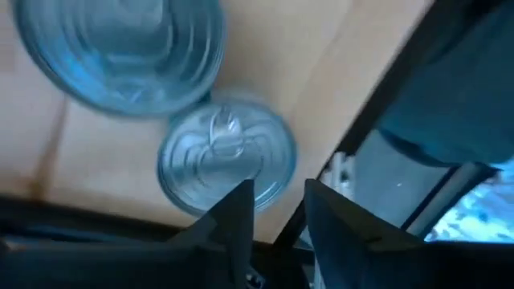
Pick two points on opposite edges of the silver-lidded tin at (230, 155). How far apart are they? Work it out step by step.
Actual span ≈ 8.2 cm
Opposite edges: (156, 160), (296, 151)
Span in the image = √((296 − 156)² + (160 − 151)²) = 140 px
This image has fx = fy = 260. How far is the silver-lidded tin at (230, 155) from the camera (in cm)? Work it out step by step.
Depth = focal length × actual span ÷ span in the image = 260 × 8.2 ÷ 140 = 15.2 cm
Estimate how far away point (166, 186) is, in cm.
15.1
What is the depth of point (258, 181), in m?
0.167
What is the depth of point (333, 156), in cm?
21.3
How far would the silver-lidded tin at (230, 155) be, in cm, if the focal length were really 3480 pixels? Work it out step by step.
Depth = focal length × actual span ÷ span in the image = 3480 × 8.2 ÷ 140 = 203.8 cm
